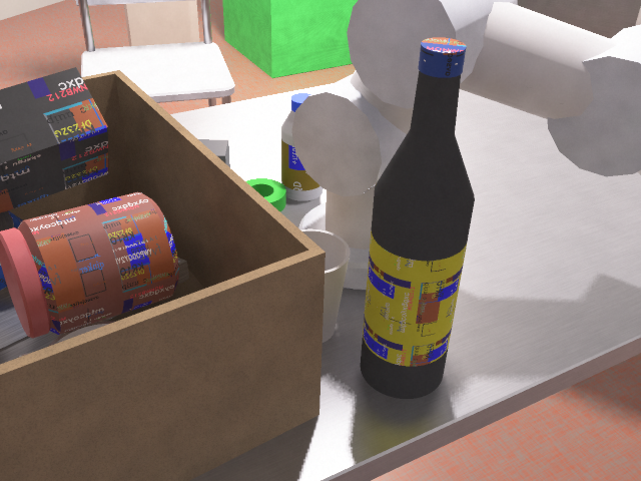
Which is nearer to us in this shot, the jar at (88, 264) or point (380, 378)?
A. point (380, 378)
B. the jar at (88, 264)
B
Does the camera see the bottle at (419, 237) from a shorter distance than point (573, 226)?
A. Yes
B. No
A
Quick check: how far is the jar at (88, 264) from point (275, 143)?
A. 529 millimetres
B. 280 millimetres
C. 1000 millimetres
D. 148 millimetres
A
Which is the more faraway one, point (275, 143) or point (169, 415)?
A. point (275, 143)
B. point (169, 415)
A
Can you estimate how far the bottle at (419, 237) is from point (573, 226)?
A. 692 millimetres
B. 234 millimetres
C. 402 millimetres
C
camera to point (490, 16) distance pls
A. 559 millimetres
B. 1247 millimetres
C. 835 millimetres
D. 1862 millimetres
A
